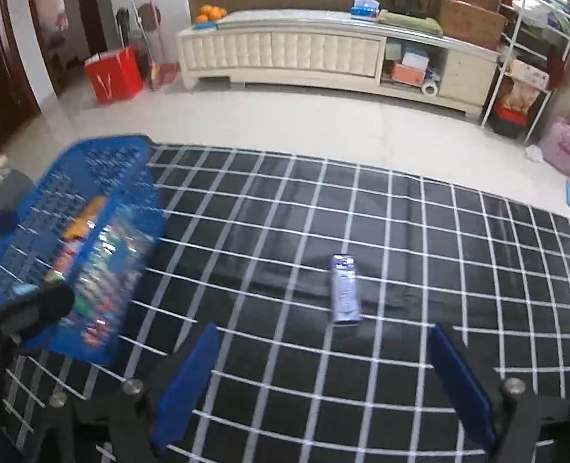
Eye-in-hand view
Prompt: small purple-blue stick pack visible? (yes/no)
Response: yes

